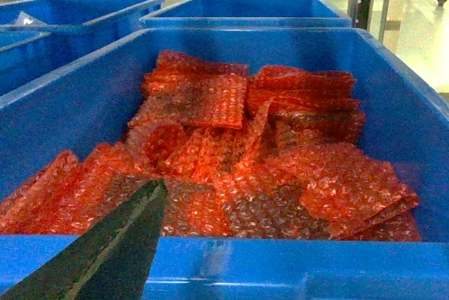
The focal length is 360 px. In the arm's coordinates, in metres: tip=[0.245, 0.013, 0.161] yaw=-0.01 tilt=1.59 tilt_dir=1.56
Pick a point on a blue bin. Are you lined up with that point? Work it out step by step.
Blue bin: pixel (278, 271)
Where the gripper would land if lowered vertically: (302, 288)
Error right in the image ~ -0.008 m
Error up in the image ~ 0.005 m
Image right, in the arm's axes = (cos(yaw), sin(yaw)) = (cos(-0.01), sin(-0.01)) = (1.000, -0.010)
Image up, in the arm's axes = (-sin(yaw), cos(yaw)) = (0.010, 1.000)
Move = error right * image right + error up * image up = -0.008 * (1.000, -0.010) + 0.005 * (0.010, 1.000) = (-0.008, 0.005) m
Target = tip + move = (0.245, 0.013) + (-0.008, 0.005) = (0.237, 0.018) m
Length of the move = sqrt((-0.008)**2 + 0.005**2) = 0.009 m
Lined up (within 0.02 m)? 0.009 < 0.02, so yes
